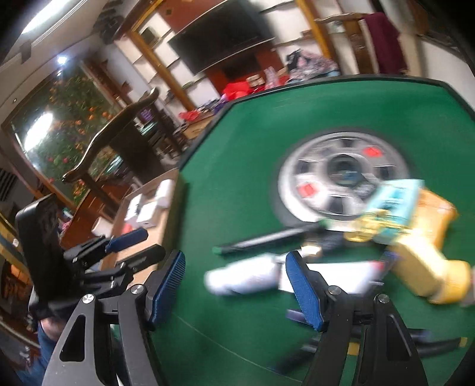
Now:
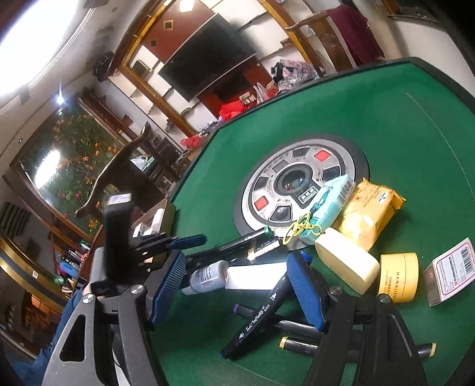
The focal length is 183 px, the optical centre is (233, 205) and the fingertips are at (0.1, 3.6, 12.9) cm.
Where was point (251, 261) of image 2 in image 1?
[309, 257]
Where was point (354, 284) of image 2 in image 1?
[419, 285]
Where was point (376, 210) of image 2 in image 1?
[439, 218]
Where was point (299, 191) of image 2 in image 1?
[351, 184]
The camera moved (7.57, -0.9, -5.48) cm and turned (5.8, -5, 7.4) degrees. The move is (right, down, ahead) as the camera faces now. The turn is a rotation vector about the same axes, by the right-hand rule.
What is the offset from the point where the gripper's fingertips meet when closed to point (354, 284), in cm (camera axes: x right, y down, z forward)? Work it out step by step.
In image 1: (419, 285)
Lens distortion: too large to triangulate
Depth by eye ≈ 11.4 cm
Right of the camera ≈ 9.8 cm
Down from the camera ≈ 6.4 cm
From the fingertips = (right, down, depth) − fingertips = (9.8, 6.4, 11.4) − (0.1, 3.6, 12.9) = (9.7, 2.8, -1.5) cm
Would the fingertips close on that exact spot? no
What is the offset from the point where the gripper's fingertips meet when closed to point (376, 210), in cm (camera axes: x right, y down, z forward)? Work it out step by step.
In image 1: (439, 218)
Lens distortion: too large to triangulate
Depth by eye ≈ 12.3 cm
Right of the camera ≈ 12.3 cm
Down from the camera ≈ 0.5 cm
From the fingertips = (right, down, depth) − fingertips = (12.3, 0.5, 12.3) − (0.1, 3.6, 12.9) = (12.2, -3.1, -0.6) cm
Would the fingertips close on that exact spot? no
